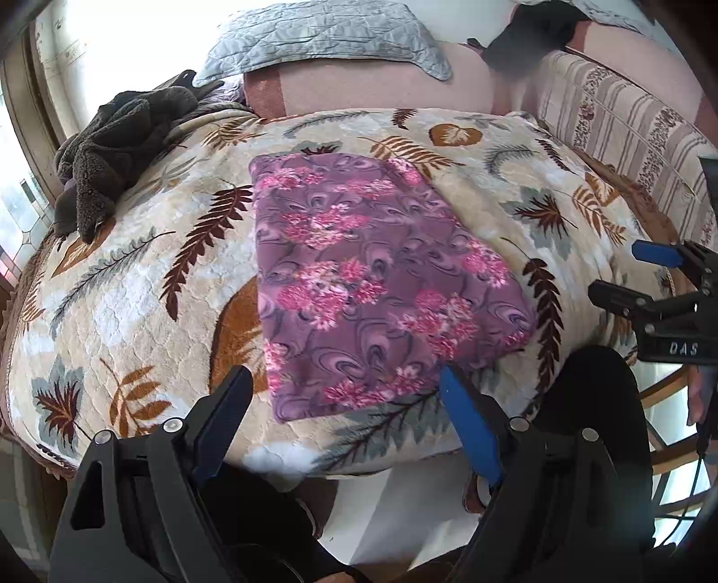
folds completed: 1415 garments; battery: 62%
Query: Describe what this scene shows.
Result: A bed or couch with a leaf-patterned cover is seen from above, with a piece of floral fabric spread out in the middle. Cushions and some dark cloth lie around the back edge. Black gripper parts with blue pads are visible at the front and right, along with a person's dark-clothed legs.
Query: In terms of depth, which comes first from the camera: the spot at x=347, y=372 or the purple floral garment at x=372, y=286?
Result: The spot at x=347, y=372 is closer to the camera.
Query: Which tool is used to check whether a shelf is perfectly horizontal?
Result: A spirit level
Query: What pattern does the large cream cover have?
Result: It has a pattern of leaves in brown, orange and grey.
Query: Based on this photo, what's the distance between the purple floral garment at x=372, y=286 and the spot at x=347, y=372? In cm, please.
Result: ~6.5 cm
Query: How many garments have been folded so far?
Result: 1415 garments have been folded so far.
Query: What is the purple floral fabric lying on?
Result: It is lying on the cream cover with the leaf design.
